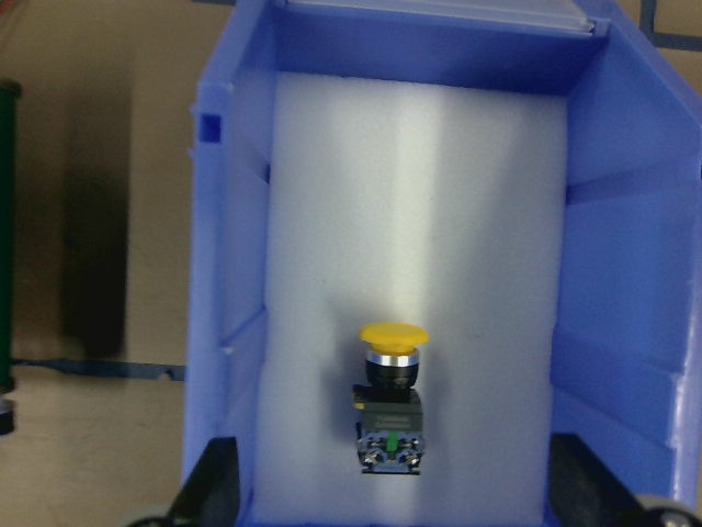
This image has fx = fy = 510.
The camera is separated from the yellow-capped button by 28.3 cm.
